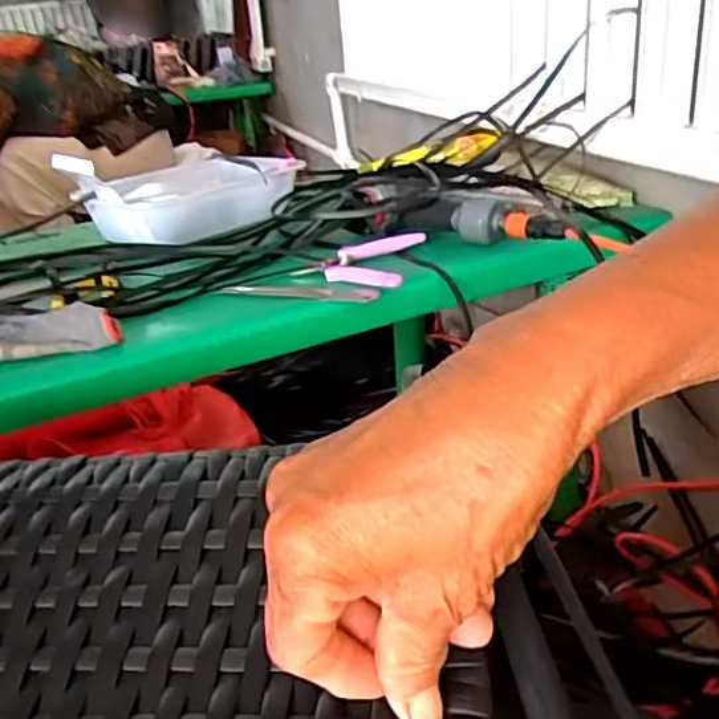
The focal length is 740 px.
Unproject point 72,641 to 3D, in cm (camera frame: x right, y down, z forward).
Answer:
(-10.6, 10.4, 27.3)

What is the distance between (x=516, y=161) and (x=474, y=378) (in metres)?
0.87

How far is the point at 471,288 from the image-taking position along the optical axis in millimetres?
800

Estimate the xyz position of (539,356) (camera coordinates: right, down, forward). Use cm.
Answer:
(4.9, -0.1, 20.0)

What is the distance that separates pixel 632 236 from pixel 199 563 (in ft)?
2.36

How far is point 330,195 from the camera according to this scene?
2.842ft

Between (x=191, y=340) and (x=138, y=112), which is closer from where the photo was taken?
(x=191, y=340)

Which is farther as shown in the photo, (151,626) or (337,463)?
(151,626)

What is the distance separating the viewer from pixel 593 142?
89.7 centimetres

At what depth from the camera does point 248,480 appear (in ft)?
1.05

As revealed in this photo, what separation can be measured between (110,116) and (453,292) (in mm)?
1672

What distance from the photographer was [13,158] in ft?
6.66

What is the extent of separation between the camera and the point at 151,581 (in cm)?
28.9

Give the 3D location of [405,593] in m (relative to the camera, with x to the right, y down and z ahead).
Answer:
(0.013, 0.064, 0.203)

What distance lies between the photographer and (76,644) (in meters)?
0.27

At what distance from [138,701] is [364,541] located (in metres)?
0.12

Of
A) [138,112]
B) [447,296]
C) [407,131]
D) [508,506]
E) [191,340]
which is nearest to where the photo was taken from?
[508,506]

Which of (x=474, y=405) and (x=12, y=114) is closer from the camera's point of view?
(x=474, y=405)

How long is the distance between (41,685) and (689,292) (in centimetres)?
25.0

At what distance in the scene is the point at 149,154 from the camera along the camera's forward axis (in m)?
2.19

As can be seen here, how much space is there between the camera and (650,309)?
8.17 inches

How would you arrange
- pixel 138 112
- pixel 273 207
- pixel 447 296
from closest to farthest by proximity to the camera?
pixel 447 296 → pixel 273 207 → pixel 138 112

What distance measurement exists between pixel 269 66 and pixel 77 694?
2736 millimetres
